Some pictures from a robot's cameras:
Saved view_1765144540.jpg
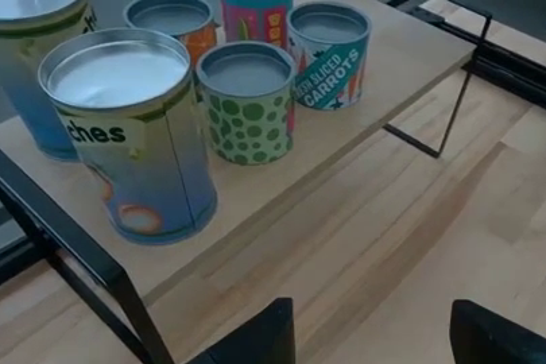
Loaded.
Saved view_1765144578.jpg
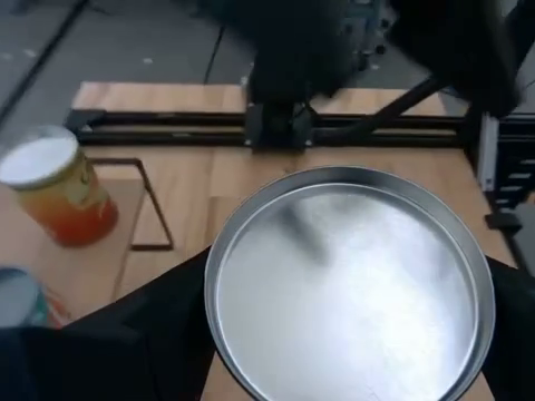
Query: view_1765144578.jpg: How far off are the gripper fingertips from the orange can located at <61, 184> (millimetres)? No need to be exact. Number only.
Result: 290
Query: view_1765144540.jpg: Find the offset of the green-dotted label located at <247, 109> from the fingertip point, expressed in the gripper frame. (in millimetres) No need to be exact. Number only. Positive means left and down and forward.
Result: +68, -43, +186
